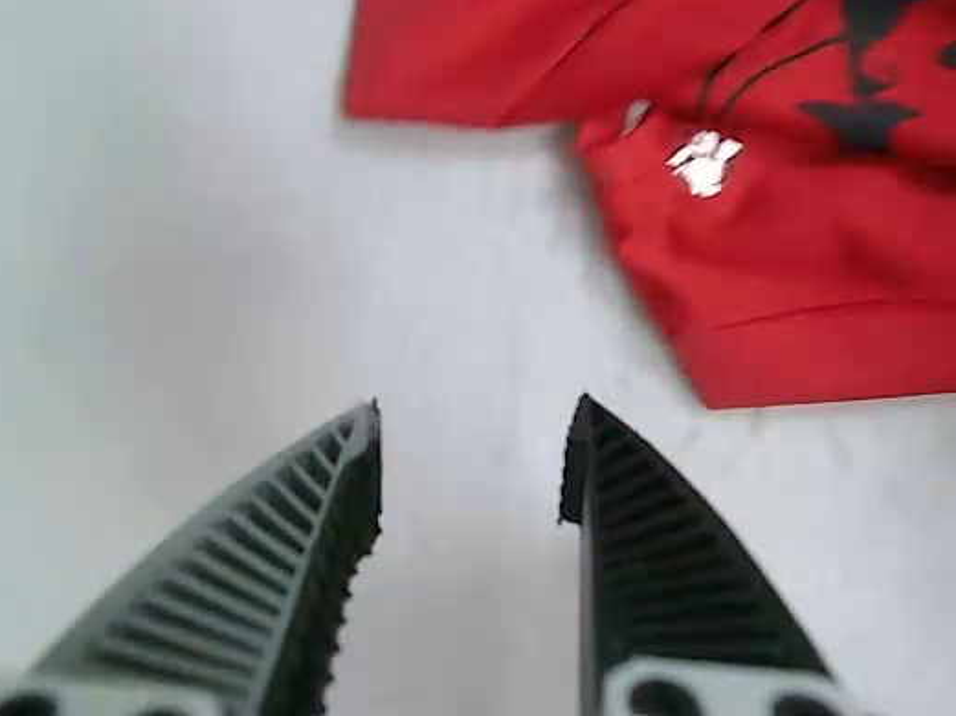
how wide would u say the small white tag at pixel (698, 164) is I'd say 1.9 cm.
